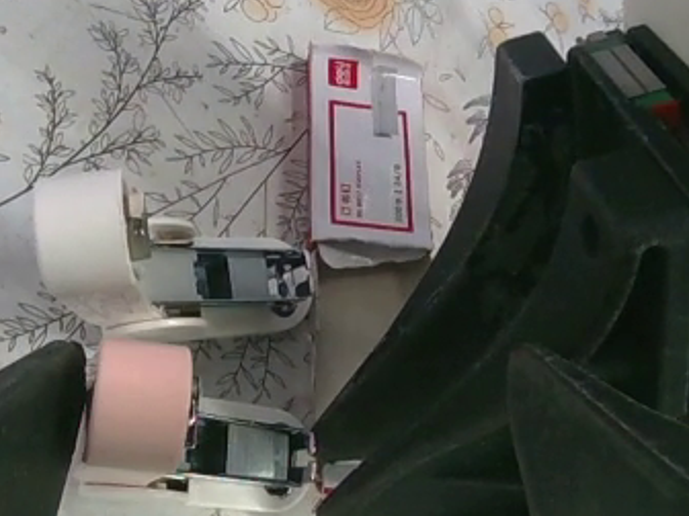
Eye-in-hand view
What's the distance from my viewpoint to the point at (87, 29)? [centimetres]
22.1
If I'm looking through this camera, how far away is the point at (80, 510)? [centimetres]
18.7
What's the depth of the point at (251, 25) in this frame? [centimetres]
25.7
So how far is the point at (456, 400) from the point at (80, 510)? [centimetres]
9.3
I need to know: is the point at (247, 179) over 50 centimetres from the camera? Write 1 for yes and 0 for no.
0
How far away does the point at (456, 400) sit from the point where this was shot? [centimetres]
17.1
